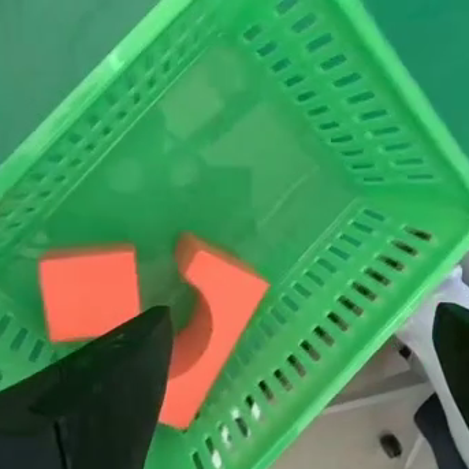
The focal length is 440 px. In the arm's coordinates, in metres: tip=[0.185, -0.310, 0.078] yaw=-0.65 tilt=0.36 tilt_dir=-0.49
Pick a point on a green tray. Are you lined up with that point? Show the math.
Green tray: at (249, 134)
Spot straight below the gripper: (244, 273)
Offset right in the image ≈ 0.014 m
Offset up in the image ≈ 0.043 m
Image right, in the arm's axes = (cos(yaw), sin(yaw)) = (cos(-0.65), sin(-0.65)) = (0.796, -0.605)
Image up, in the arm's axes = (-sin(yaw), cos(yaw)) = (0.605, 0.796)
Move = offset right * image right + offset up * image up = 0.014 * (0.796, -0.605) + 0.043 * (0.605, 0.796) = (0.037, 0.026) m
Target = tip + move = (0.185, -0.310) + (0.037, 0.026) = (0.222, -0.284) m
Length of the move = sqrt(0.037^2 + 0.026^2) = 0.045 m
Lined up (within 0.02 m)? 0.045 >= 0.02, so no
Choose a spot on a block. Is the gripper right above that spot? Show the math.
Block: at (88, 278)
Spot straight below the gripper: (244, 273)
Offset right in the image ≈ -0.050 m
Offset up in the image ≈ 0.001 m
Image right, in the arm's axes = (cos(yaw), sin(yaw)) = (cos(-0.65), sin(-0.65)) = (0.796, -0.605)
Image up, in the arm's axes = (-sin(yaw), cos(yaw)) = (0.605, 0.796)
Move = offset right * image right + offset up * image up = -0.050 * (0.796, -0.605) + 0.001 * (0.605, 0.796) = (-0.039, 0.031) m
Target = tip + move = (0.185, -0.310) + (-0.039, 0.031) = (0.146, -0.279) m
Length of the move = sqrt((-0.039)^2 + 0.031^2) = 0.050 m
Lined up (within 0.02 m)? 0.050 >= 0.02, so no
